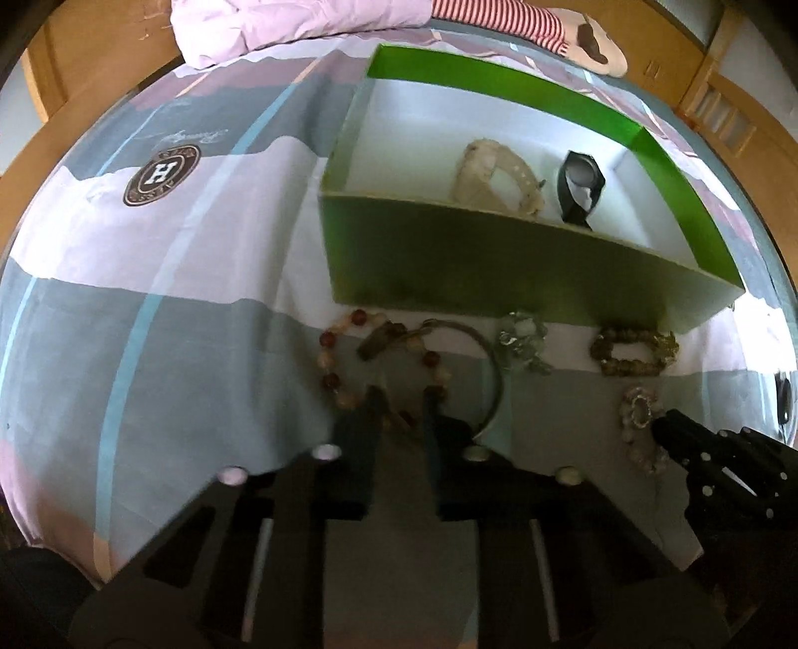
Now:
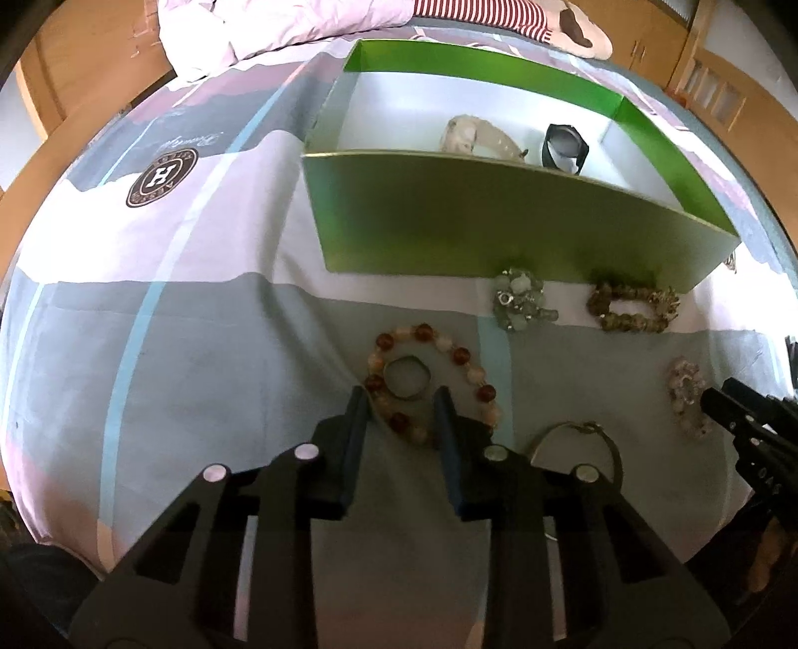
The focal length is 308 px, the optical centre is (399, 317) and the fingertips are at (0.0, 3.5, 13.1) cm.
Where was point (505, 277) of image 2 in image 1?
[510, 319]
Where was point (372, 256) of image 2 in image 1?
[380, 290]
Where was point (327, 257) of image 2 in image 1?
[334, 288]
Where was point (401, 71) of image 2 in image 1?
[418, 81]
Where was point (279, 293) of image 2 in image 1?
[280, 324]
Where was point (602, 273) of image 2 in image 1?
[607, 317]
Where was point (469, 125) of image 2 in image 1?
[489, 152]
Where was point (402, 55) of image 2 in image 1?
[420, 64]
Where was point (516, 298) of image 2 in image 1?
[518, 340]
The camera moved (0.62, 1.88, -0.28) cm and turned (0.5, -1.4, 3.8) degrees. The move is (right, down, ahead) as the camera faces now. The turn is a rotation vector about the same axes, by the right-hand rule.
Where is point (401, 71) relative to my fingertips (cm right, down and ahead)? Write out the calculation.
In image 1: (418, 81)
Lens distortion: too large to triangulate
Estimated depth ≈ 20.6 cm
Right of the camera ≈ 0.2 cm
Down from the camera ≈ -21.5 cm
From the fingertips = (right, down, depth) - fingertips = (0.2, -21.5, 20.6) - (0.0, 3.5, 13.1) = (0.2, -25.0, 7.5) cm
Would closing now pinch that exact spot? no
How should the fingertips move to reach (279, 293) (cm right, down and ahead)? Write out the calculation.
In image 1: (280, 324)
Lens distortion: small
With the camera's turn undone = (280, 324) rotated by (-0.5, 1.4, -3.8) degrees = (289, 334)
Disparity in y = 334 - 293 = 41 px
Pixels from centre = 334 - 317 = 17 px
Depth = (focal length * move down - pixels from centre * move ahead) / disparity = (308 * 1.88 - 17 * (-0.28)) / 41 = (579.04 - (-4.76)) / 41 = 583.8 / 41 = 14.2 cm
Right of the camera ≈ -5.9 cm
Down from the camera ≈ -1.1 cm
From the fingertips = (right, down, depth) - fingertips = (-5.9, -1.1, 14.2) - (0.0, 3.5, 13.1) = (-5.9, -4.6, 1.1) cm
Would closing now pinch that exact spot? no
